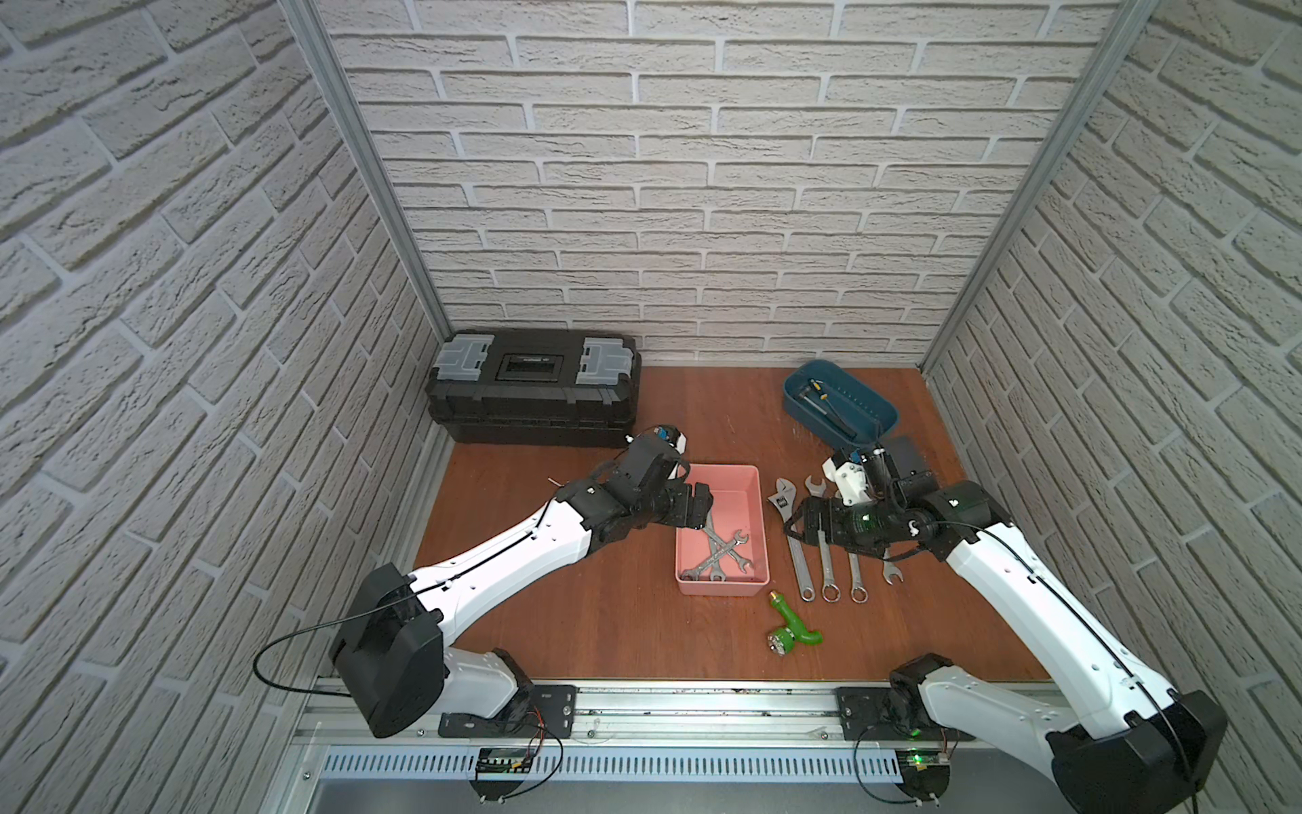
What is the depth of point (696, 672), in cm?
79.7
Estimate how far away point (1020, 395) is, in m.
0.944
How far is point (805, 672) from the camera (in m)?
0.800
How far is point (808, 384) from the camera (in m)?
1.182
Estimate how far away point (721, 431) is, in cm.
110.4
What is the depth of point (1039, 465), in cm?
89.1
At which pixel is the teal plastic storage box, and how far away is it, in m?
(854, 419), 1.142 m
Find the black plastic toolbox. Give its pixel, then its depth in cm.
(588, 387), 93.0 cm
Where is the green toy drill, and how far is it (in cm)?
(781, 642), 79.2 cm
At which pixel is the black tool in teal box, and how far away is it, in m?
(813, 391), 1.170 m
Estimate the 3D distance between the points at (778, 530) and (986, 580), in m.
0.481
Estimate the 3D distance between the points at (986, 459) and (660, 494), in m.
0.799
